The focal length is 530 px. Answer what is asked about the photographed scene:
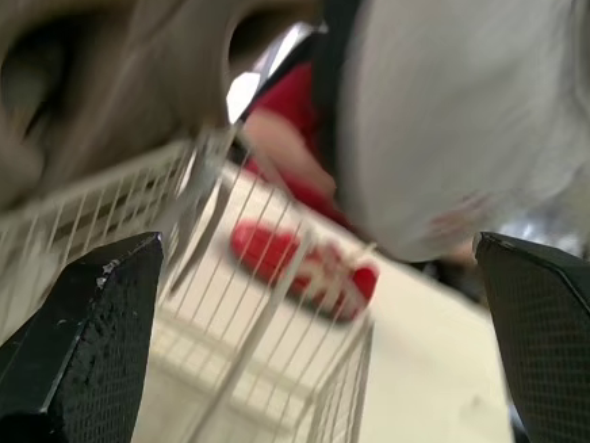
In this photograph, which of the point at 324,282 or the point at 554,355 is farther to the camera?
the point at 324,282

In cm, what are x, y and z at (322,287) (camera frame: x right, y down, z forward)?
(2.6, 6.2, 51.2)

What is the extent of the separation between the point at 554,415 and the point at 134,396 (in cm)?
6.1

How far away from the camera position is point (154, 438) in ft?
1.024

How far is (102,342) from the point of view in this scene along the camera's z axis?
69mm

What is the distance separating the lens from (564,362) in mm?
74

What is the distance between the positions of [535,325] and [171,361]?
32.2cm

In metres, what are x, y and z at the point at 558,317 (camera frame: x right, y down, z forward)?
(0.036, 0.013, 0.076)

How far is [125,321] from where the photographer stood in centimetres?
7.9

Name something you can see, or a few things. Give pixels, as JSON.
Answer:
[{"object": "held shoe", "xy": [471, 87]}, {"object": "basket wire", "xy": [240, 346]}]

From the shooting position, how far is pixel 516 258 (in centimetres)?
8.9

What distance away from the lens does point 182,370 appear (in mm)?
366

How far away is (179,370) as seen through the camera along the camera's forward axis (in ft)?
1.197

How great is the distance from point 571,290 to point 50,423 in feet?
0.220

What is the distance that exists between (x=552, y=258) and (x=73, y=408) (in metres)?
0.070

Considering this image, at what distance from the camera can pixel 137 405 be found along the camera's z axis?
0.086 m
